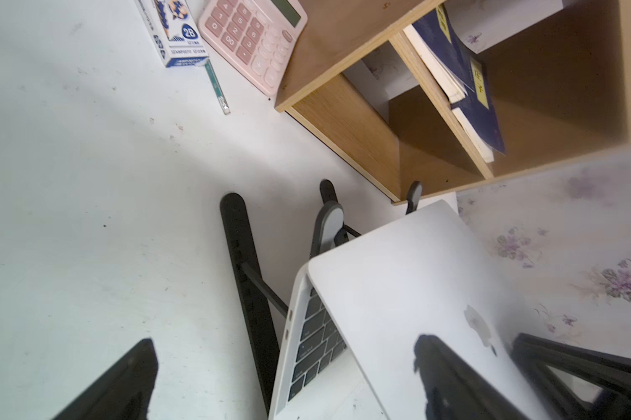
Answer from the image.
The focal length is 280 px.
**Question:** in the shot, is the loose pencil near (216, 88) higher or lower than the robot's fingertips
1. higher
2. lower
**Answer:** 1

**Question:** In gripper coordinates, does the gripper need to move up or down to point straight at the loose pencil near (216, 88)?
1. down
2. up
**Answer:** 2

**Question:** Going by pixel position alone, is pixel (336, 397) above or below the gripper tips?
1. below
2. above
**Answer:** 1

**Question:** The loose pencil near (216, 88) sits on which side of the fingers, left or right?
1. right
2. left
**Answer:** 2

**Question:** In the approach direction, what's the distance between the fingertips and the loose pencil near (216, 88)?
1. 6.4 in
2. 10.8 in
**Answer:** 2

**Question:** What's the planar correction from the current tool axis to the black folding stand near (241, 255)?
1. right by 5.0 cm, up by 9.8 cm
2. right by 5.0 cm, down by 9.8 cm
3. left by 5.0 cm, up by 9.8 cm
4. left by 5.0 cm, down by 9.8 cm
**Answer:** 4

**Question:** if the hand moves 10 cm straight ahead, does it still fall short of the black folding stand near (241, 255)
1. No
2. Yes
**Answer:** 2

